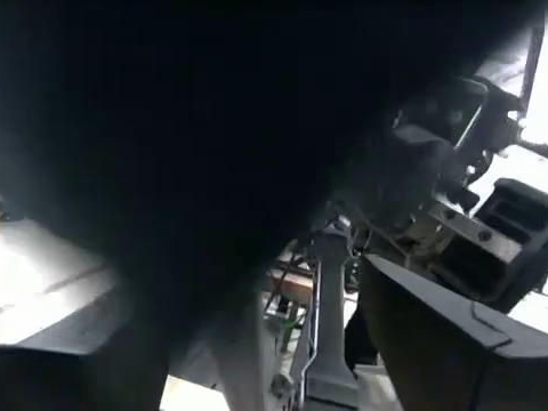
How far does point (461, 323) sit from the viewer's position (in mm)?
69

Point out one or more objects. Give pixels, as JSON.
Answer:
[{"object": "dark mass", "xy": [164, 137]}]

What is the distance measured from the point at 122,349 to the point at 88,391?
0.036 ft

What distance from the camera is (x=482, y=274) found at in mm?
183

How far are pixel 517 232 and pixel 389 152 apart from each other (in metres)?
0.070

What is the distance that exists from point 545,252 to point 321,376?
33.4 centimetres

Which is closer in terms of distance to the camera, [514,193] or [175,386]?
[514,193]

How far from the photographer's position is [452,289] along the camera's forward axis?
0.609 feet

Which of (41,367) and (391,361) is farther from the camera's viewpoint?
(391,361)

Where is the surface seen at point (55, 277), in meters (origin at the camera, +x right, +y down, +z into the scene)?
(-1.765, 0.584, 2.831)

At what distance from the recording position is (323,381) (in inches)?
17.32

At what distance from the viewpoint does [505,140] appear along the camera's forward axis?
234mm

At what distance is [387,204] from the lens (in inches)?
8.12

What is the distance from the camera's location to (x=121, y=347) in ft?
0.195

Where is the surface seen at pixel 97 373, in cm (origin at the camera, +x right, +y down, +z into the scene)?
(-2.5, 2.4, 5.1)

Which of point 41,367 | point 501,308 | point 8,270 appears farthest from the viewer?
point 8,270

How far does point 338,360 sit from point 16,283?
288.5 cm

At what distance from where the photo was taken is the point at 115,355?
0.057 metres
